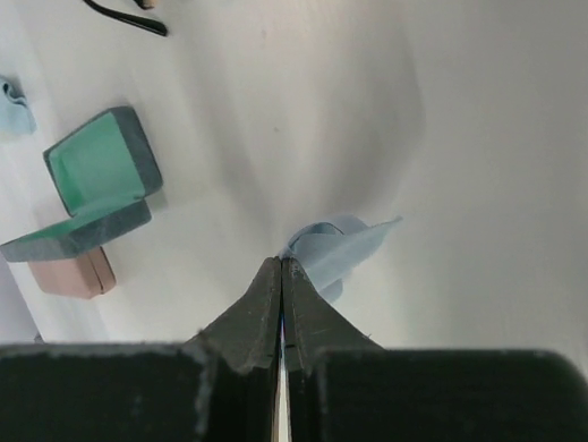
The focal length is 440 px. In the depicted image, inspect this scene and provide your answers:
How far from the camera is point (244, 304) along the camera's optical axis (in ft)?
0.33

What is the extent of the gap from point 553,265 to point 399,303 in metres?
0.07

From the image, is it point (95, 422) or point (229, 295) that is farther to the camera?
point (229, 295)

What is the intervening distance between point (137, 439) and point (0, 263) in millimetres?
866

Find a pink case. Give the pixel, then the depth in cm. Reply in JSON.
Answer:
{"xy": [71, 272], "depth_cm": 43.5}

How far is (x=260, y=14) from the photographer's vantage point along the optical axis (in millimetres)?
210

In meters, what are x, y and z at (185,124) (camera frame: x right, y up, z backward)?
(-0.069, 0.062, -0.280)

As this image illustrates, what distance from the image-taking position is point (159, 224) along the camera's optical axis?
0.35 m

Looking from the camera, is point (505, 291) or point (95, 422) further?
point (505, 291)

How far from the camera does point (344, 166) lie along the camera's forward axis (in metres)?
0.21

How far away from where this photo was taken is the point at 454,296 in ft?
0.66

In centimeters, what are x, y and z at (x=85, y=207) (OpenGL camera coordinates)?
(-19.1, 1.2, -40.0)

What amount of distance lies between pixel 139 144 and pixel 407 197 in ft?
0.65

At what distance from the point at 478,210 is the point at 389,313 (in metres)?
0.08

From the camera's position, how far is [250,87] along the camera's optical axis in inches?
9.12

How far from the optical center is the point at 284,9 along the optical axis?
20.0 cm

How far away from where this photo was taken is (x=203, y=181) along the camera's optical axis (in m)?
0.29
